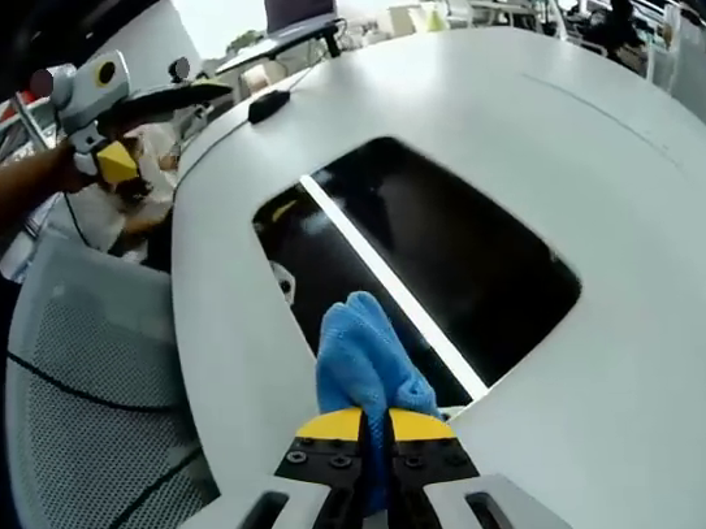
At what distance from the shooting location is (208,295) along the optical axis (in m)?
0.214

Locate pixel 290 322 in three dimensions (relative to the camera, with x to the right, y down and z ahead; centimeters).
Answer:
(-4.1, 3.8, 17.4)

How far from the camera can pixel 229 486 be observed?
0.394ft

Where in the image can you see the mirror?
(451, 248)

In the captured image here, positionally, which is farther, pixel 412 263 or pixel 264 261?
pixel 264 261

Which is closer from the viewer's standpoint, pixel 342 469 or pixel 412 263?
pixel 342 469

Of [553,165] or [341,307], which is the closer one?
[341,307]

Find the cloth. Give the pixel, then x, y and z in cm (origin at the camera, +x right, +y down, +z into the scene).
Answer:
[367, 352], at (0.6, 4.0, 11.9)

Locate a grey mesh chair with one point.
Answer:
[94,450]

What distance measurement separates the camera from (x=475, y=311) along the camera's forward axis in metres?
0.139

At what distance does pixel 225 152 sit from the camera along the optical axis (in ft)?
1.262

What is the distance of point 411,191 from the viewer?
20.3 cm

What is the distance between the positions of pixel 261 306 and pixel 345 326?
0.090 meters

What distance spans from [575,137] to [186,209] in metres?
0.482

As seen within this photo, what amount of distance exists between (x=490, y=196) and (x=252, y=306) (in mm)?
193

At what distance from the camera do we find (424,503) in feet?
0.146

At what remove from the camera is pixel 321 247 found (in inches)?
7.75

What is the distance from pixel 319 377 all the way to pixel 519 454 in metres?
0.111

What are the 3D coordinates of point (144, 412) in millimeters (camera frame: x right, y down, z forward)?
(-162, 108, 142)

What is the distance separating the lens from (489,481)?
4.7 centimetres
